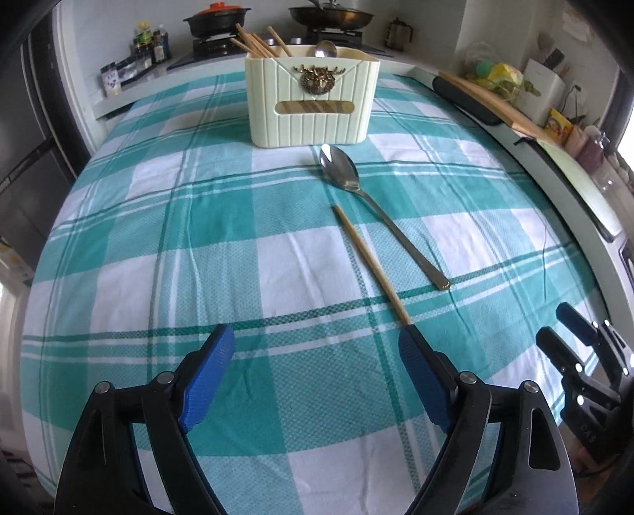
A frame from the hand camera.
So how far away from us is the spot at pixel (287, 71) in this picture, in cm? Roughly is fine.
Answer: 21 centimeters.
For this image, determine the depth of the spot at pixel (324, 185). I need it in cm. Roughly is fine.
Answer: 26 centimeters.
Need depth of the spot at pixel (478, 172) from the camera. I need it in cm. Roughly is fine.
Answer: 31 centimeters.
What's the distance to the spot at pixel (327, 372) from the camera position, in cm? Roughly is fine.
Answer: 16 centimeters.
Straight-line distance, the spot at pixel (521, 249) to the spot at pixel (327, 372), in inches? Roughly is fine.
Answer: 11 inches.
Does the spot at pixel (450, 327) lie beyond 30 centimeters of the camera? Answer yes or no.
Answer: No.
